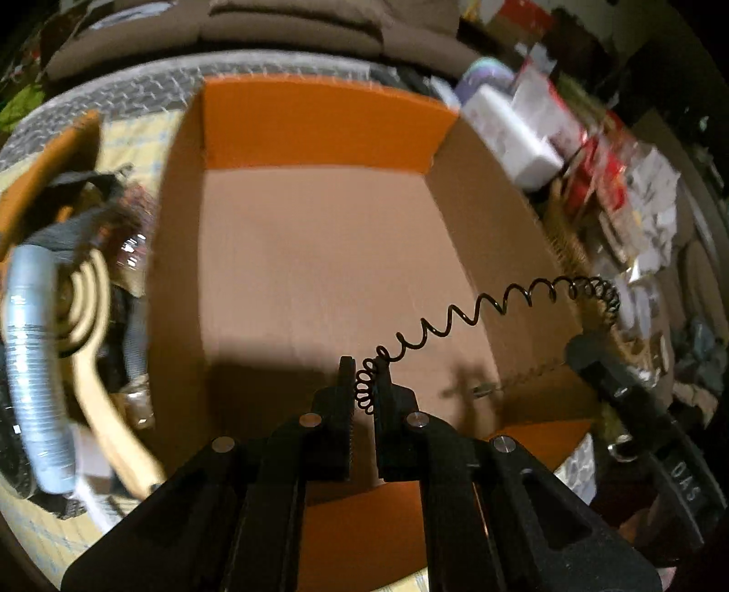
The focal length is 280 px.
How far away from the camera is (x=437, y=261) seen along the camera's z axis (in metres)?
0.256

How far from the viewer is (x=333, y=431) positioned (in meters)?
0.073

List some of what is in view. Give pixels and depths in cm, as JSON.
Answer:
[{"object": "black coiled spring", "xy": [475, 321], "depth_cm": 24.5}]

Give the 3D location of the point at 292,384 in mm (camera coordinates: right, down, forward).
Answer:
(-45, 58, 172)

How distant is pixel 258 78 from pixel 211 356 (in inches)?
7.68

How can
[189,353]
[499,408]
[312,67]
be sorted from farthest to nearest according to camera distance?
[312,67]
[499,408]
[189,353]

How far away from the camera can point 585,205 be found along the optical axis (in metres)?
0.316

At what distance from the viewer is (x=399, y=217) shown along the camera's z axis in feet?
0.851

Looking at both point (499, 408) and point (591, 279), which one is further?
point (591, 279)

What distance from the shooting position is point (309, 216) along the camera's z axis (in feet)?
0.732

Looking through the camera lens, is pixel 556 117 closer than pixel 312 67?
Yes

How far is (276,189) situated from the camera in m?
0.222

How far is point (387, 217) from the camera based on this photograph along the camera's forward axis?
0.253m

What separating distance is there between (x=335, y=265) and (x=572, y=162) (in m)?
0.410

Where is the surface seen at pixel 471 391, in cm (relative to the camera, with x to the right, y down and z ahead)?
(9.3, 8.3, 21.7)

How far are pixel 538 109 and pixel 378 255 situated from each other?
352 millimetres

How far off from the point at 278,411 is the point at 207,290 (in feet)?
0.308

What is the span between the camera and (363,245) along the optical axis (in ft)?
0.761
